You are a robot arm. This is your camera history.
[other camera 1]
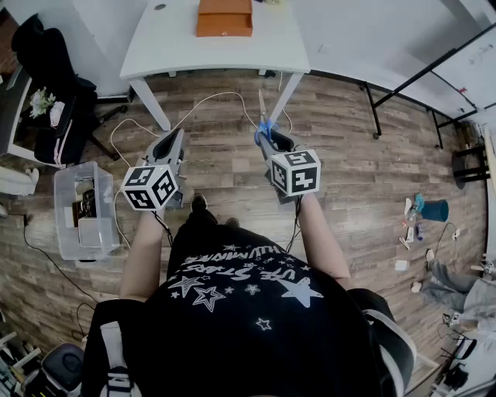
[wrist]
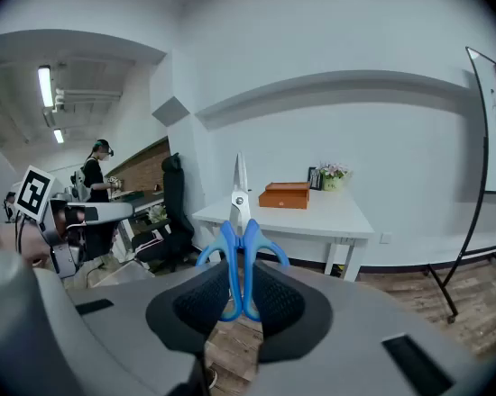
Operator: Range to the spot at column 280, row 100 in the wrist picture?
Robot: Approximately 1.04 m.
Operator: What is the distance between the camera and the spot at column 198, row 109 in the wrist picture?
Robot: Approximately 1.21 m.
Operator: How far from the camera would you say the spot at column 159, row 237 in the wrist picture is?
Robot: Approximately 1.26 m.
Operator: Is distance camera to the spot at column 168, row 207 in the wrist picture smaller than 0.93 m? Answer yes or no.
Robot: No.
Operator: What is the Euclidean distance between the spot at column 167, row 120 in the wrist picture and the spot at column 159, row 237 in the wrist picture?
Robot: Approximately 1.38 m.
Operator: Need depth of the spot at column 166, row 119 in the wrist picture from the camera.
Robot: Approximately 1.32 m.
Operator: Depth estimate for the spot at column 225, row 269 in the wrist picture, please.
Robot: Approximately 0.10 m.
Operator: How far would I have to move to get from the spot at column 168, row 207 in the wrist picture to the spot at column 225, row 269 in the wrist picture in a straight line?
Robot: Approximately 1.66 m.
